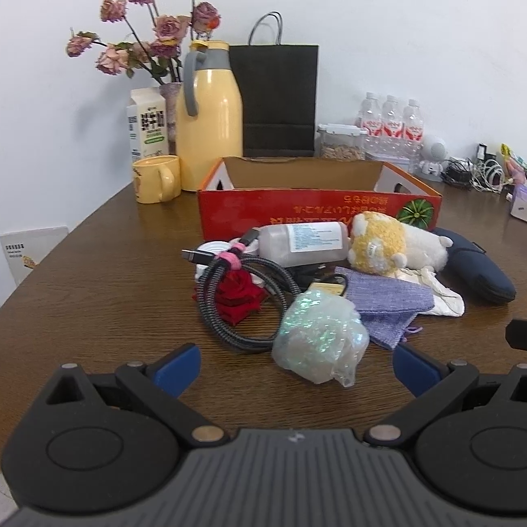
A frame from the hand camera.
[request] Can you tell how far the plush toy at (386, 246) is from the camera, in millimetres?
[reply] 269 mm.
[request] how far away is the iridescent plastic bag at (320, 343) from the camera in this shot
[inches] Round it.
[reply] 7 in.
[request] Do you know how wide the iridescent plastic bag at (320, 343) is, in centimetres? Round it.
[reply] 6 cm.
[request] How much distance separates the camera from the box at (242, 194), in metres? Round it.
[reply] 0.35 m.
